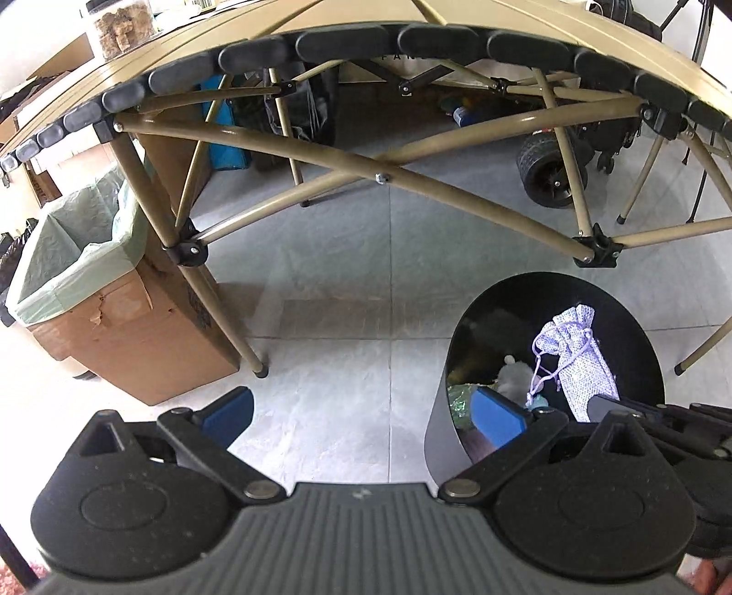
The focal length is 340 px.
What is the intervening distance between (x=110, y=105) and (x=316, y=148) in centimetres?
13.2

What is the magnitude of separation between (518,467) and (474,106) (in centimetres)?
118.6

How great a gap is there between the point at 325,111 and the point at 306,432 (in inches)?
24.47

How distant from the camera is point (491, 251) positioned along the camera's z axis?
0.666 m

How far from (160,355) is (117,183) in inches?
10.88

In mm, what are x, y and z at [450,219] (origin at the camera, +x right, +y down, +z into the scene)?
(189, -189, 721)

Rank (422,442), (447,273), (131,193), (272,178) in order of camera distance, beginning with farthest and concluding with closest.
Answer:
(272,178) → (447,273) → (422,442) → (131,193)

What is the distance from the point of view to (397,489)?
6.0 cm

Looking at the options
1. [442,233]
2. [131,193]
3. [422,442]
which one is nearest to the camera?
[131,193]

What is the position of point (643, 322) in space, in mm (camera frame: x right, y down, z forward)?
(588, 37, 543)

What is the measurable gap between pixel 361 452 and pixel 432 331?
0.236 meters

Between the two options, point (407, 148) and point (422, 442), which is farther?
point (422, 442)

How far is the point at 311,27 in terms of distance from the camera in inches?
3.35

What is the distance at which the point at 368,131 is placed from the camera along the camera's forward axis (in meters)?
0.965

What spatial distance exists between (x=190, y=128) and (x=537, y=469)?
0.247 meters

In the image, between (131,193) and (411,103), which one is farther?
(411,103)

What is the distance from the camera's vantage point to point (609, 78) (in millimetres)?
76

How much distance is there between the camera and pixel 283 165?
0.884 metres

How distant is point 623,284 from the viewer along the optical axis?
59.8 centimetres

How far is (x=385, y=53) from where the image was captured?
85 millimetres

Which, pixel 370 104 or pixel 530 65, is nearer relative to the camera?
pixel 530 65

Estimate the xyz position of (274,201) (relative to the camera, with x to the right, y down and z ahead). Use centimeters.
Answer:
(-7.1, -8.2, 25.5)

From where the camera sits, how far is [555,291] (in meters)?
0.307
